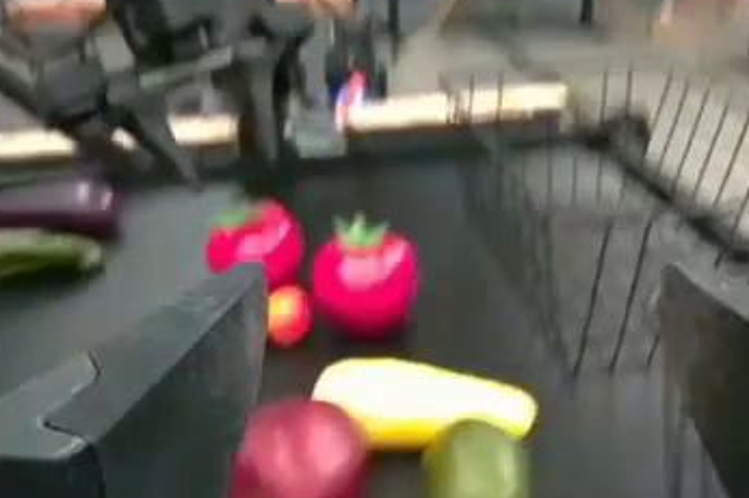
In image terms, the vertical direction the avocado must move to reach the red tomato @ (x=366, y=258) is up.
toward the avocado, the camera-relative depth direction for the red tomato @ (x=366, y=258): closer
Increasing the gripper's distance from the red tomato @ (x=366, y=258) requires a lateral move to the right.
